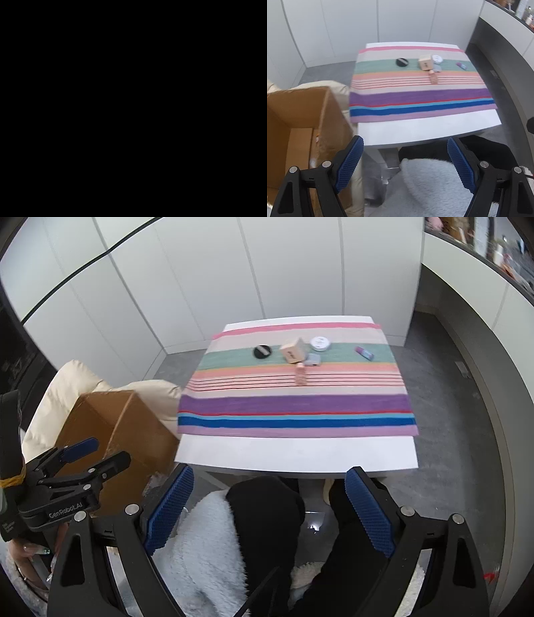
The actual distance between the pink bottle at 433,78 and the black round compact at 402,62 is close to 15.1 centimeters.
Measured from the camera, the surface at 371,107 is 42.0 centimeters away.
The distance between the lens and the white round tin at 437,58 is 55.9 centimeters.
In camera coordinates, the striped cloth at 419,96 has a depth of 45.8 centimeters.
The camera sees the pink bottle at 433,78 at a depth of 49.4 centimeters.
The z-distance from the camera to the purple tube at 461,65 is 56.0 centimeters.
